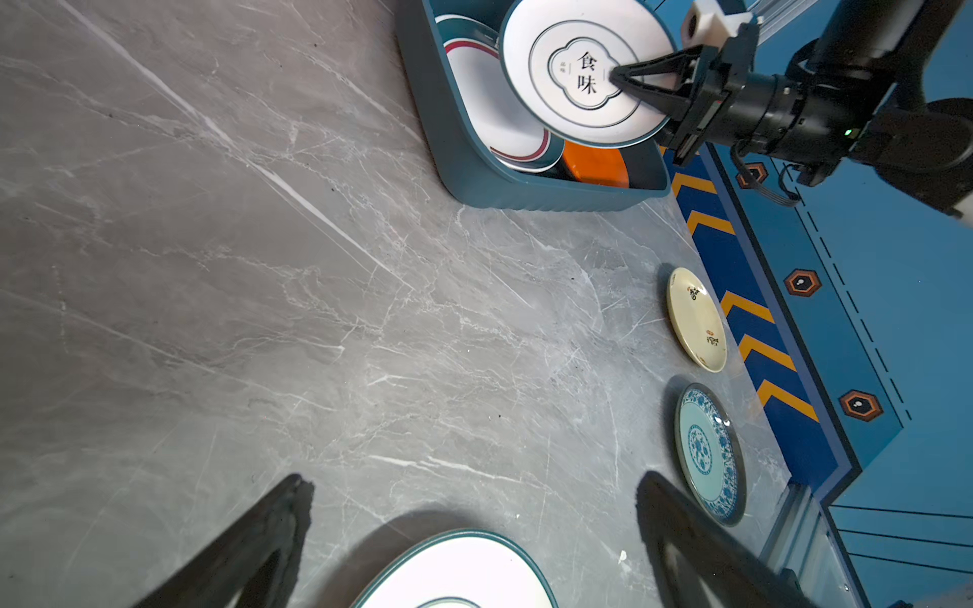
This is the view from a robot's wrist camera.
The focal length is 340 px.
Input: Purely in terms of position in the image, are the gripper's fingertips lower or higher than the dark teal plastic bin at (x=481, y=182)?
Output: lower
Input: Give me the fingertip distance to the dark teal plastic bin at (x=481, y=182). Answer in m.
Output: 0.234 m
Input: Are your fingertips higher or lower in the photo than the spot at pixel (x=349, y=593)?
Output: higher
